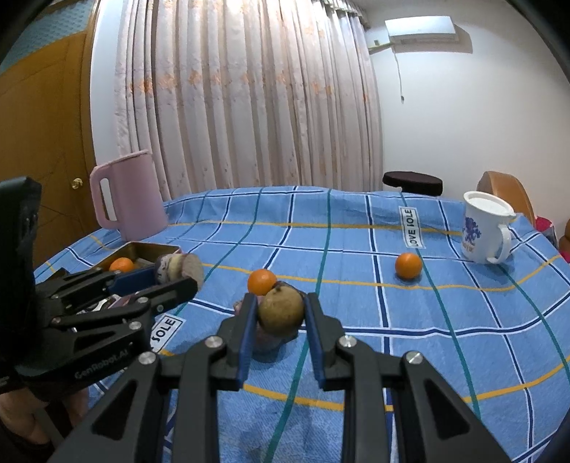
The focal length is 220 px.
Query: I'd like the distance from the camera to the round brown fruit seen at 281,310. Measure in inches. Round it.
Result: 4 in or so.
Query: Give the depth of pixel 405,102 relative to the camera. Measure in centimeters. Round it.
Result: About 191 cm.
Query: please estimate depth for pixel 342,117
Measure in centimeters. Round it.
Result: About 185 cm from the camera.
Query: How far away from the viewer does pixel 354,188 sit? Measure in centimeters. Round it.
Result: Somewhere near 216 cm.
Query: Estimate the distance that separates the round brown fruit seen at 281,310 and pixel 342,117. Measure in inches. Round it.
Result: About 84 in apart.
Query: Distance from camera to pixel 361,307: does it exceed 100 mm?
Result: Yes
